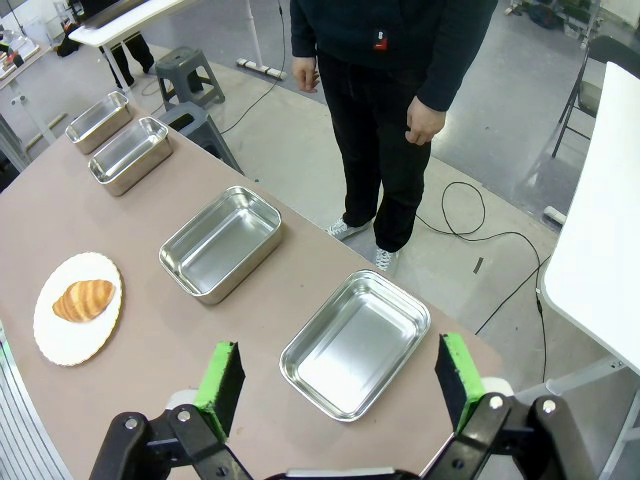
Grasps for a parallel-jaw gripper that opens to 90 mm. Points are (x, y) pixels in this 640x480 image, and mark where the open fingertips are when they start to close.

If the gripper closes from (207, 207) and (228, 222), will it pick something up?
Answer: Yes

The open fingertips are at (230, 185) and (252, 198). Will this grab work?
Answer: No

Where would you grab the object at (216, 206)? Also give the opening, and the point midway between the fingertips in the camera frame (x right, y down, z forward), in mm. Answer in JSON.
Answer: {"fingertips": [[181, 297], [192, 279]], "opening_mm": 35, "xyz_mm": [-207, 64, 530]}

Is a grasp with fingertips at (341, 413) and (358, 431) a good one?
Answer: No

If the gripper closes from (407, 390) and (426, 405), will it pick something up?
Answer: No

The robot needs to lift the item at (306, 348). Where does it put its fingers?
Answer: [[376, 376], [395, 392]]

